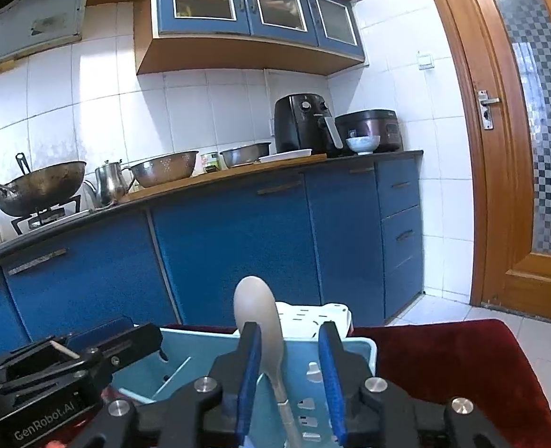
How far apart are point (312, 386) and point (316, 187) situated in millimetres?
799

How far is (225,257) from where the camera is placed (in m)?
0.742

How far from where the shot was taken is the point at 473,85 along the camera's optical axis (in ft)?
3.208

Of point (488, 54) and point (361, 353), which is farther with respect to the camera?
point (488, 54)

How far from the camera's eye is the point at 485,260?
3.702 feet

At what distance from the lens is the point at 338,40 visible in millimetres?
1240

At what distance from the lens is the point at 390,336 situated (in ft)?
1.129

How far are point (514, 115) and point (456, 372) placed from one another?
121.5cm

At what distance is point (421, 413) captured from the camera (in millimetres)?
62

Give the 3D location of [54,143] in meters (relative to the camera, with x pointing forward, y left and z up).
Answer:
(0.838, 0.834, 0.333)

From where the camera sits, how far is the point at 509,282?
1032 millimetres

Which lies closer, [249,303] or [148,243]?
[249,303]

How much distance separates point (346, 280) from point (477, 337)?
756 mm

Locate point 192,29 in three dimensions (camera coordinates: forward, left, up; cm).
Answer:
(82.5, 29.2, 69.2)

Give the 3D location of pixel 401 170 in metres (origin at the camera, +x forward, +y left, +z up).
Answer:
(1.226, -0.570, 0.257)

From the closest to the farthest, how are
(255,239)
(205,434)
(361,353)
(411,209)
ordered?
(205,434), (361,353), (255,239), (411,209)

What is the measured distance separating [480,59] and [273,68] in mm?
1020

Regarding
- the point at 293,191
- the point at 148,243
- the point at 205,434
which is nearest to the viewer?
the point at 205,434

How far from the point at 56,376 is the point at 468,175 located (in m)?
1.479

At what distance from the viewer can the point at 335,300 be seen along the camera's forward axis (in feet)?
3.313

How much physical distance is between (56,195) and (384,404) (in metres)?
0.869

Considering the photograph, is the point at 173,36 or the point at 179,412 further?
the point at 173,36

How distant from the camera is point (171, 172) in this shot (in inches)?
30.63
